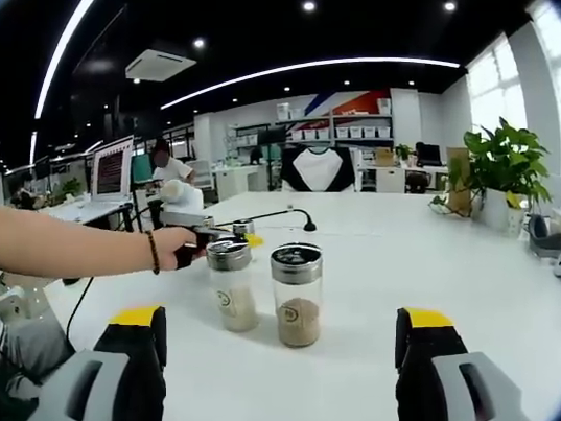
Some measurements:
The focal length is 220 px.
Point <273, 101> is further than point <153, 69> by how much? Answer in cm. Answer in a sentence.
The additional distance from the camera to point <273, 101>, beyond point <153, 69>, is 295.4 centimetres.

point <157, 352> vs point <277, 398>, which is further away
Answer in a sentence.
Depth comparison of point <157, 352> and point <277, 398>: the farther is point <277, 398>.

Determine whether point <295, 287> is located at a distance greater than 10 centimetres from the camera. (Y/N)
Y

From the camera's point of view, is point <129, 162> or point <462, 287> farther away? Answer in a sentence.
When point <462, 287> and point <129, 162> are compared by camera distance, the farther is point <129, 162>.

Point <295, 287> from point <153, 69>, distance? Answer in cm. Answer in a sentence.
A straight line from point <295, 287> to point <153, 69> would be 356.6 centimetres long.

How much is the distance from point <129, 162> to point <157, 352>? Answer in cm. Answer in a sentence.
Taking depth into account, point <129, 162> and point <157, 352> are 79.9 centimetres apart.

